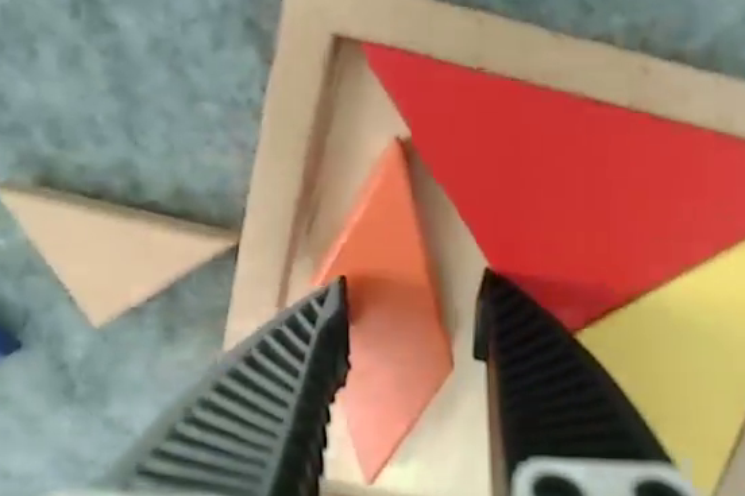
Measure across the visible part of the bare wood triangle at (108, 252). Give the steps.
Physical size ≈ 2.6 cm
Opposite edges: (92, 323), (119, 205)
Apparent size = √((119 − 92)² + (323 − 205)²) = 121 px
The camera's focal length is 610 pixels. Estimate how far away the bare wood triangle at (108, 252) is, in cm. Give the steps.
Distance from the camera = focal length × physical size ÷ apparent size = 610 × 2.6 ÷ 121 = 13.1 cm
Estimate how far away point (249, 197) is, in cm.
12.5
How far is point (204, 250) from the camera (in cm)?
12.6
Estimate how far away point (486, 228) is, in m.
0.126
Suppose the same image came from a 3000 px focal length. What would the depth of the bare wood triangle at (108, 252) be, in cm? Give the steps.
Distance from the camera = focal length × physical size ÷ apparent size = 3000 × 2.6 ÷ 121 = 64.5 cm
